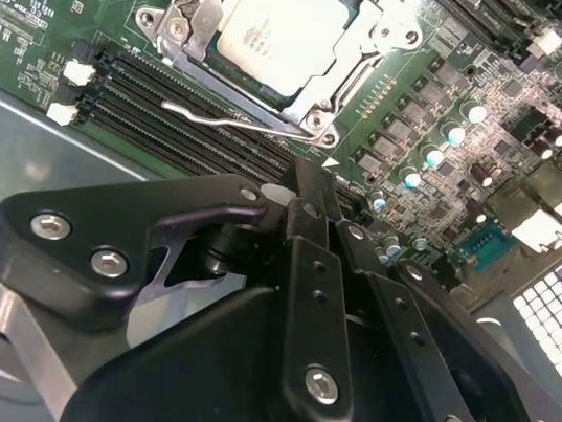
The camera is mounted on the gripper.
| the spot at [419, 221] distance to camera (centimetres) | 22.8 |
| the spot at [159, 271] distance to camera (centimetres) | 9.7 |
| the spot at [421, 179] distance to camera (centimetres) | 21.4 |
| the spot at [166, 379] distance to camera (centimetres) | 6.2 |
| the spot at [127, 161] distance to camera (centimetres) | 20.2 |
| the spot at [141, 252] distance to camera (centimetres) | 7.8 |
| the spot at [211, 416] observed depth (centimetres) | 6.1 |
